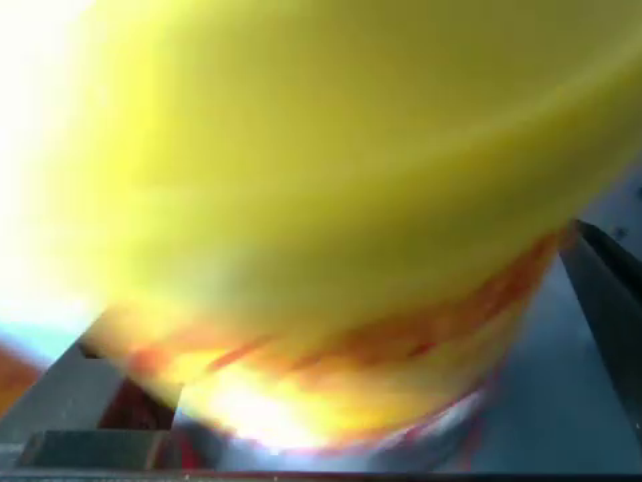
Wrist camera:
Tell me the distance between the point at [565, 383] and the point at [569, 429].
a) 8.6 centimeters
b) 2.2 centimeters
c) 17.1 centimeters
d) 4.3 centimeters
b

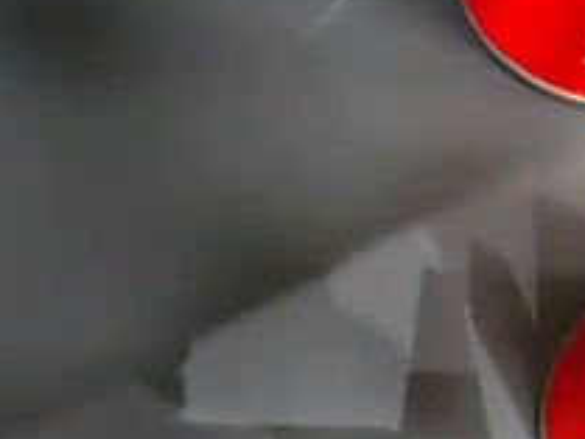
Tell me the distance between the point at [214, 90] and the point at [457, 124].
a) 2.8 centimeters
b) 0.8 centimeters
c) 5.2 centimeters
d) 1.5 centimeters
c

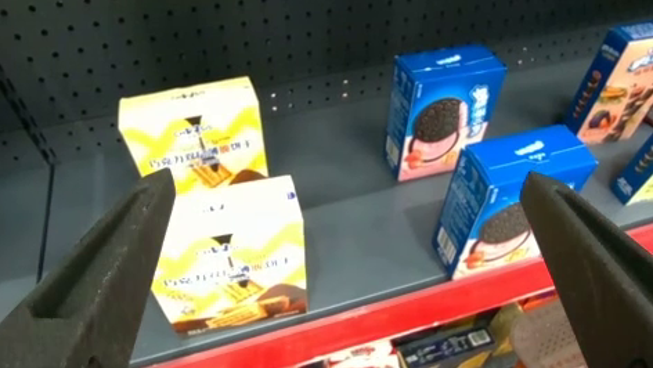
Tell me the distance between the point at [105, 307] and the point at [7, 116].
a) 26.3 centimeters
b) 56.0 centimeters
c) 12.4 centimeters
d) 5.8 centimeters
b

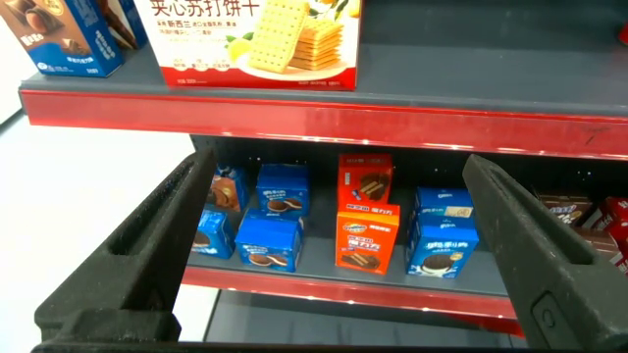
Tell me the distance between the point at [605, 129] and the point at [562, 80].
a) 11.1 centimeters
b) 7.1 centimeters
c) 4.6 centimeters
b

